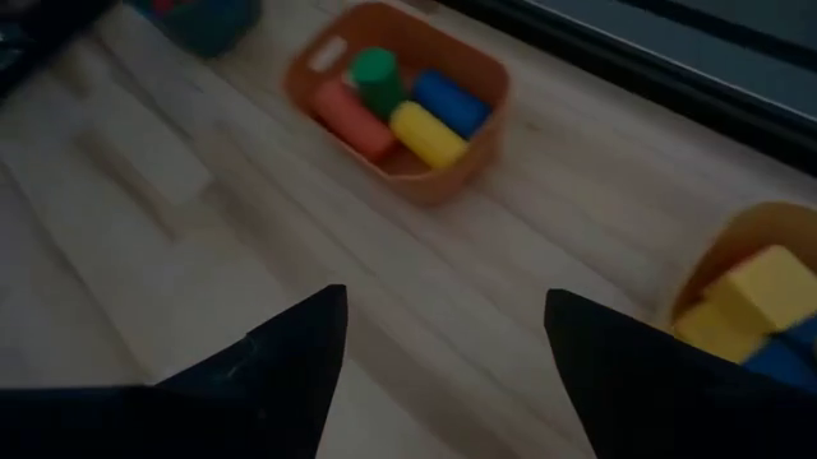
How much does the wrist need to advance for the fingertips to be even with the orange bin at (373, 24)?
26.3 centimetres

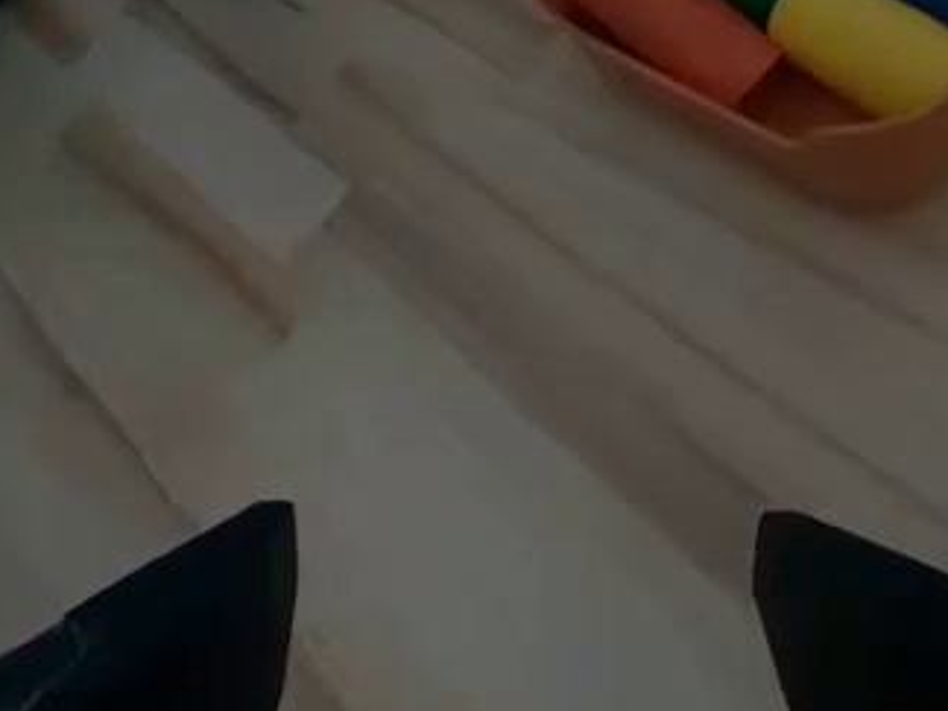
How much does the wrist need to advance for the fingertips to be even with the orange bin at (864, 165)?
16.2 centimetres

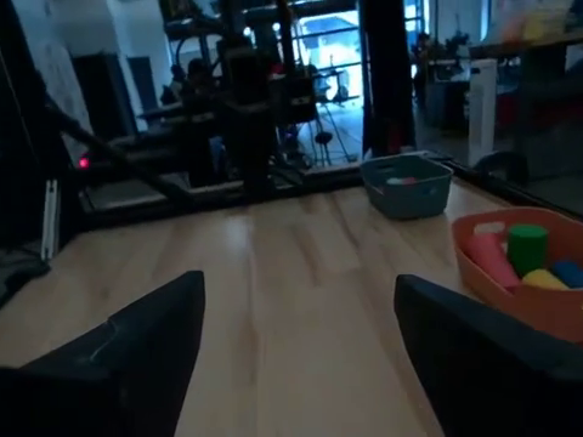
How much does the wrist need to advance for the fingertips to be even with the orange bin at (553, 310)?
15.3 centimetres

